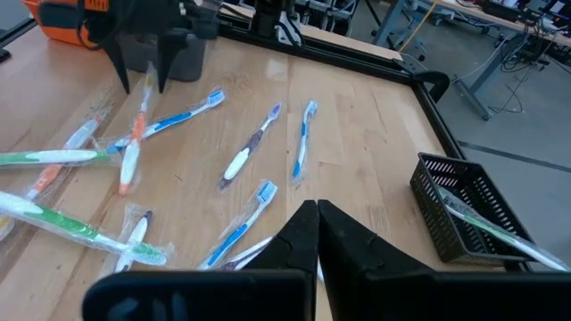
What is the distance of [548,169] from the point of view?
233.2cm

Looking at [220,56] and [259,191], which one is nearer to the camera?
[259,191]

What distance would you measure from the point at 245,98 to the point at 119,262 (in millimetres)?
307

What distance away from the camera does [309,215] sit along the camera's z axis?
89 millimetres

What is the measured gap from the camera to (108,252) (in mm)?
262

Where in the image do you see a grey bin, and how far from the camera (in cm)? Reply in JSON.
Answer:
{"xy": [189, 62], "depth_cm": 44.7}

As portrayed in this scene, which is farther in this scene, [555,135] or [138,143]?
[555,135]

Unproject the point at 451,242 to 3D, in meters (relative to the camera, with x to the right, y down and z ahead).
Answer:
(0.192, 0.095, 0.336)

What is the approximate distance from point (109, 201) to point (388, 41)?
10.870ft

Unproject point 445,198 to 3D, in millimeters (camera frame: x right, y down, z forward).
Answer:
(218, 50, 396)

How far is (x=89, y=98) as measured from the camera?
0.39 meters

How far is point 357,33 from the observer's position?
3150 millimetres

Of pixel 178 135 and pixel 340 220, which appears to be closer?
pixel 340 220

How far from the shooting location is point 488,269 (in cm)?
36.2

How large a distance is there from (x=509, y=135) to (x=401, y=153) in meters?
2.73

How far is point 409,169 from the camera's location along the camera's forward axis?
465mm

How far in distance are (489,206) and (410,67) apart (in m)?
0.41

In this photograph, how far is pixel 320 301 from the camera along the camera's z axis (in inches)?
11.24
